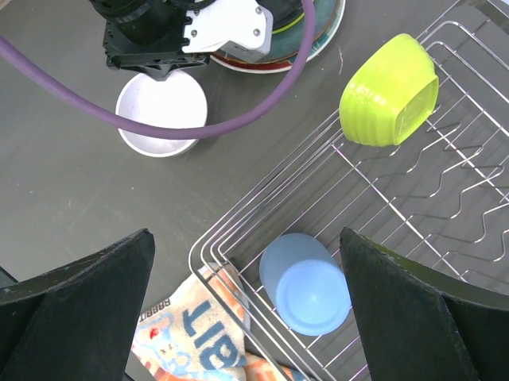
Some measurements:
Which sideways error, left or right from the camera's view, does the gripper have when the light blue cup is the reference?
[1] right
[2] left
Answer: [2]
Relative to the light blue cup, which way, right or left in the camera view, is the gripper's sideways misalignment?
[1] left
[2] right
Answer: [1]
